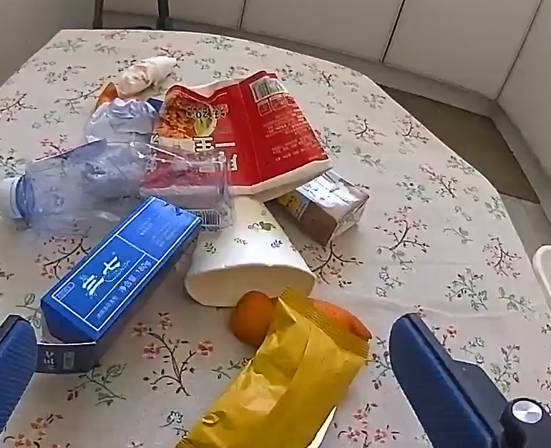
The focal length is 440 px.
[INFO] closer: the spot at (366, 16) or the spot at (382, 220): spot at (382, 220)
[INFO] the spot at (79, 288) depth (inches): 9
[INFO] true distance the spot at (69, 431) to the spot at (471, 292) (inches): 13
[INFO] camera proximity the spot at (69, 431) vs the spot at (69, 94): spot at (69, 431)
[INFO] estimated depth of the spot at (471, 292) (inches): 15
[INFO] the spot at (424, 358) depth estimate (inches): 4
